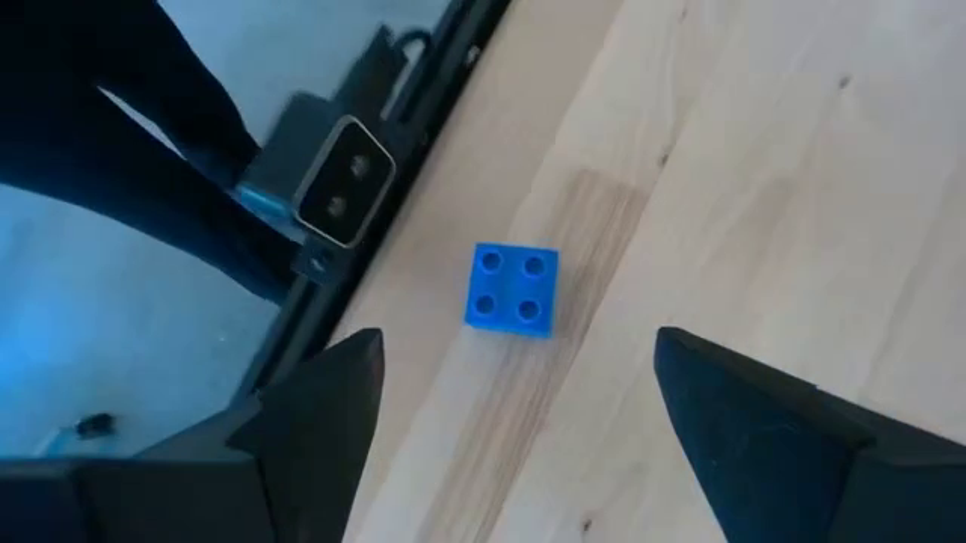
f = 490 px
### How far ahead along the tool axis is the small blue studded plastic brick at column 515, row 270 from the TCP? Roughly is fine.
8 cm

